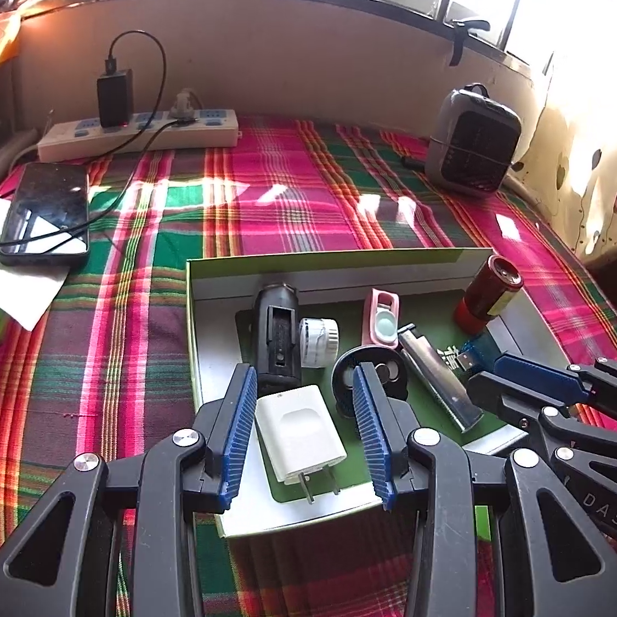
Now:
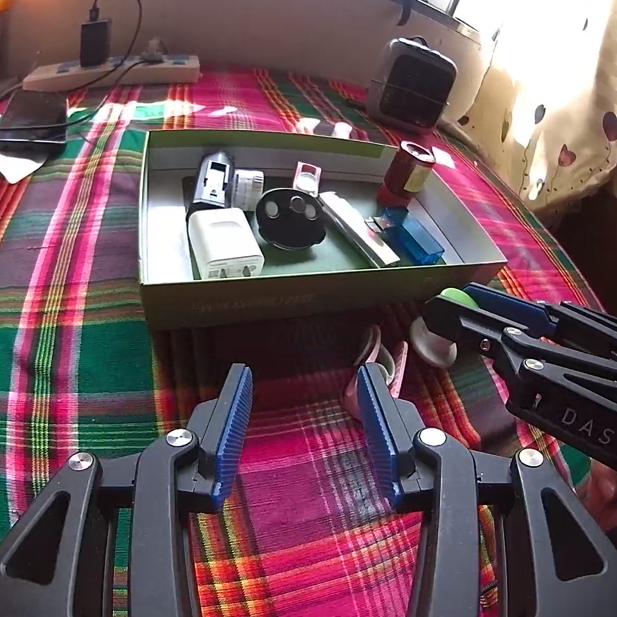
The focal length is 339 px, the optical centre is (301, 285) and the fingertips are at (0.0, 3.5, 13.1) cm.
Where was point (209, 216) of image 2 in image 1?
[281, 405]
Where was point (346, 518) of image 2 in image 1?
out of view
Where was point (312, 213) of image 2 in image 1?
[394, 372]
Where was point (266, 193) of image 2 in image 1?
[344, 357]
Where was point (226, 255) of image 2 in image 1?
[305, 463]
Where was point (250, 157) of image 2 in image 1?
[315, 282]
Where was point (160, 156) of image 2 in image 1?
[207, 286]
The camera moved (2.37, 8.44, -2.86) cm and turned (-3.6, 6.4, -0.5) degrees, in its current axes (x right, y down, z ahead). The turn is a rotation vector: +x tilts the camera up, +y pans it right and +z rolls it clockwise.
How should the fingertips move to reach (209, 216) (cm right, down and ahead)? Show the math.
Same point in image 1: (281, 405)
Lens distortion: small
Corrected for the turn = (281, 405) rotated by (3.6, -6.4, 0.5) degrees = (242, 383)
Disparity in y = 383 - 216 = 167 px
Pixels from centre = 383 - 285 = 98 px
Depth = (focal length * move down - pixels from centre * move ahead) / disparity = (339 * 8.44 - 98 * (-2.86)) / 167 = (2861.16 - (-280.28)) / 167 = 3141.44 / 167 = 18.8 cm
Right of the camera: about -5.3 cm
Down from the camera: about -4.0 cm
Offset = (right, down, depth) - fingertips = (-5.3, -4.0, 18.8) - (0.0, 3.5, 13.1) = (-5.3, -7.5, 5.7) cm
If I closed now, would that point be between the fingertips? no
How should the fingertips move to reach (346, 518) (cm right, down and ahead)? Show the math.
Same point in image 1: out of view, so can't triangulate
Depth by eye: about 12.0 cm
Right of the camera: about 1.9 cm
Down from the camera: about 10.0 cm
Offset = (right, down, depth) - fingertips = (1.9, 10.0, 12.0) - (0.0, 3.5, 13.1) = (1.9, 6.5, -1.1) cm
If I closed now, would that point be between the fingertips? no
